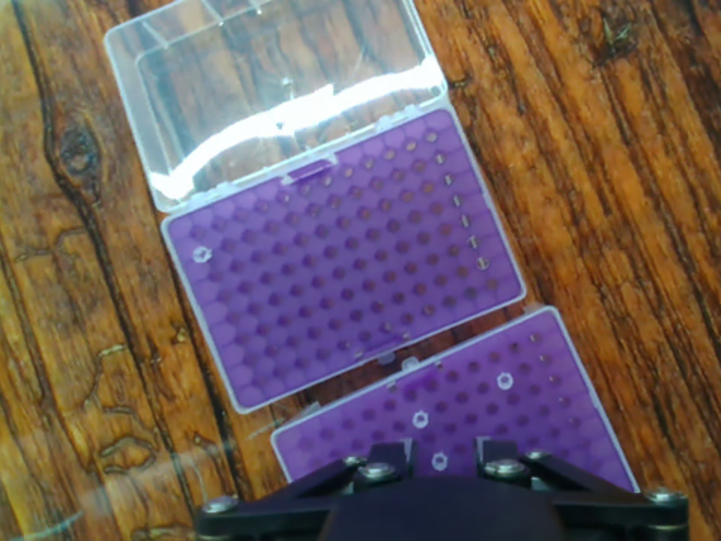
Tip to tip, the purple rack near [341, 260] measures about 4.8 inches.
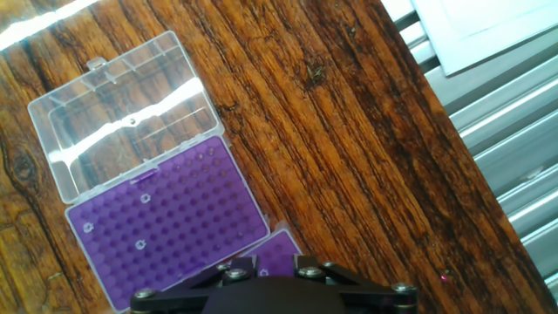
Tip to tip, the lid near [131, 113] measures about 5.3 inches.
